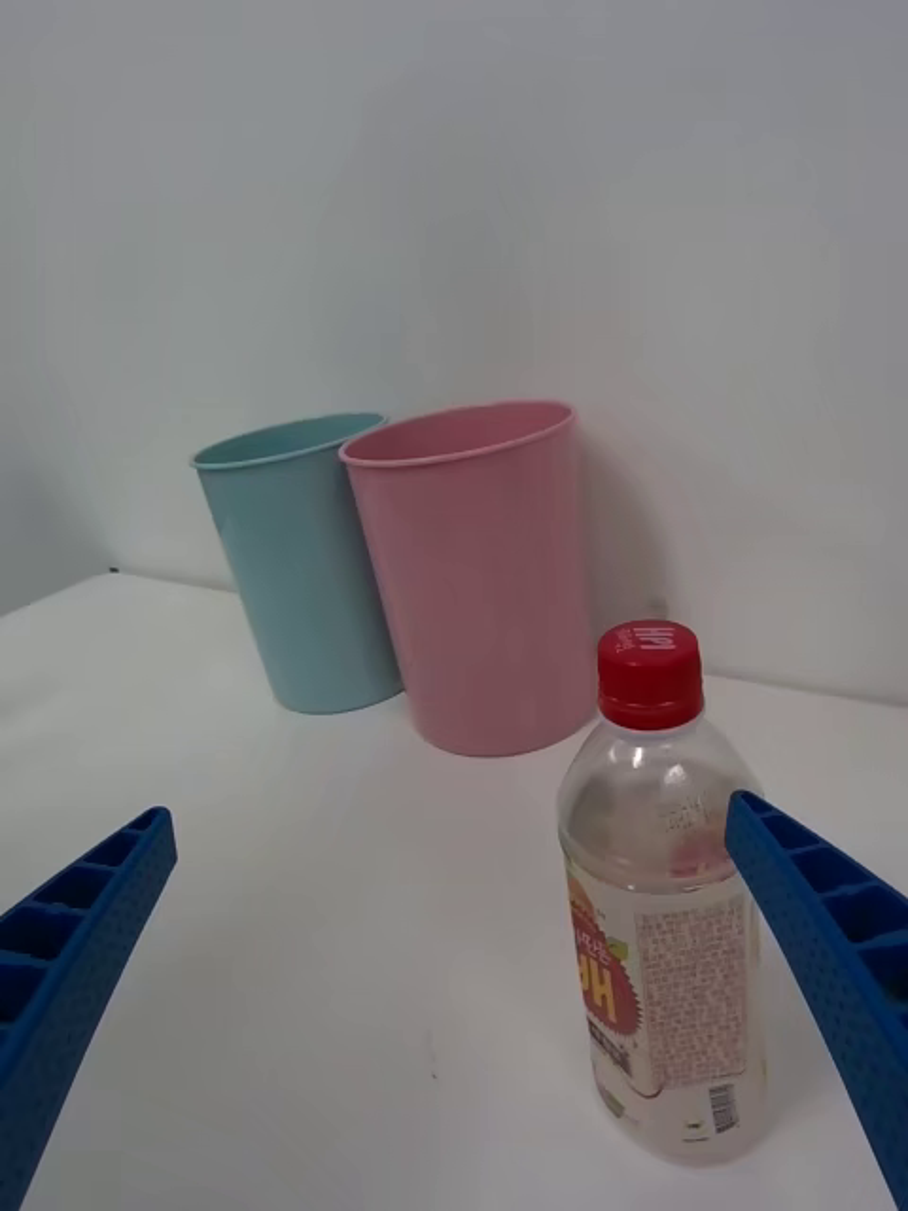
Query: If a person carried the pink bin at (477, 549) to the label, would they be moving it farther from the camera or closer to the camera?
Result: closer
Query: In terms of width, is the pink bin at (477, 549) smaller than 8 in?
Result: yes
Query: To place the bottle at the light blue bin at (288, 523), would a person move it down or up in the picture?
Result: up
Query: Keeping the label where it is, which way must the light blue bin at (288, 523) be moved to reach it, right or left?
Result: right
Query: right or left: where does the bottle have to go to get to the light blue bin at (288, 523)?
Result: left
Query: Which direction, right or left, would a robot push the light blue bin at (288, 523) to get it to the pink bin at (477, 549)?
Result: right
